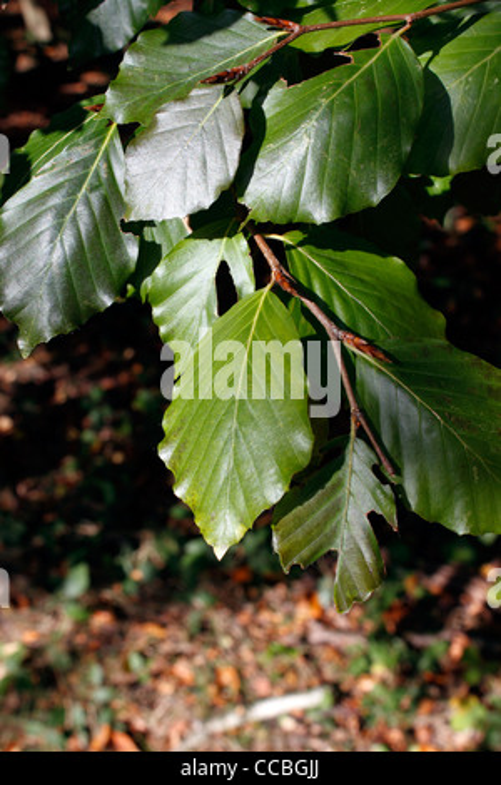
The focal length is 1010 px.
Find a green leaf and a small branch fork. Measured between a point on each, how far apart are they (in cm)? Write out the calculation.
Green leaf: at (237, 425), depth: about 27.6 cm
Small branch fork: at (334, 341), depth: about 28.2 cm
Offset in the image plane: about 3.6 cm
Depth offset = 28.2 - 27.6 = 0.6 cm
Straight-line distance = sqrt(offset in the image plane^2 + depth offset^2) = sqrt(3.6^2 + 0.6^2) = 3.6 cm
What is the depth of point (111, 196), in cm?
30.3
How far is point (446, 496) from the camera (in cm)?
28.6
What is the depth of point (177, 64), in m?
0.291
